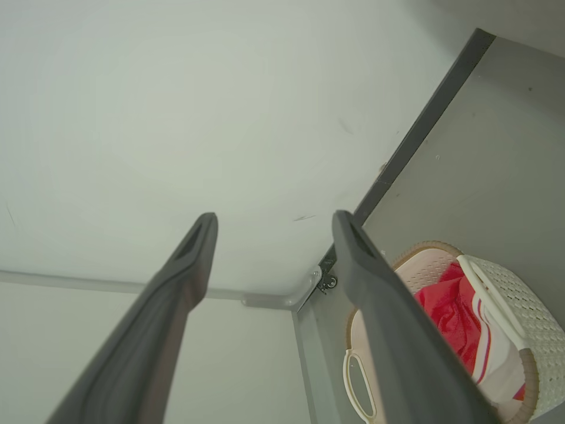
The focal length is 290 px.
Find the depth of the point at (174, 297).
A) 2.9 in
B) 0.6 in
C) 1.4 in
A
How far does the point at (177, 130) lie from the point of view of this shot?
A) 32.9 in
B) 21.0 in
B
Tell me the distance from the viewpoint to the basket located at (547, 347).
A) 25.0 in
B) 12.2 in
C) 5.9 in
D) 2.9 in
B
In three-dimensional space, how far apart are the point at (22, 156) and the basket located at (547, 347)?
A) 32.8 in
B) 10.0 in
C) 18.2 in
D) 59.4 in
A
